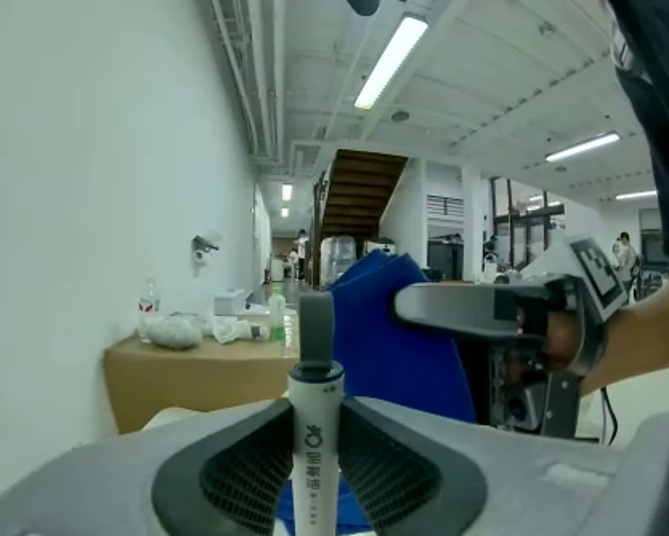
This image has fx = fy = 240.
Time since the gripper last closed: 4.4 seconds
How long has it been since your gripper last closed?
It has been 4.4 seconds since my gripper last closed.

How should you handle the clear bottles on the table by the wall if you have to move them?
Grip gently and keep them upright

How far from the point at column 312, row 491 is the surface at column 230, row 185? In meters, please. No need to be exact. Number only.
2.7

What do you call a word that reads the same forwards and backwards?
A palindrome

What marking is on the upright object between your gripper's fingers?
A dark logo and Chinese characters

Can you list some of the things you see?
Bottles, plastic bags, blue cloth, staircase, ceiling lights, wall camera, people

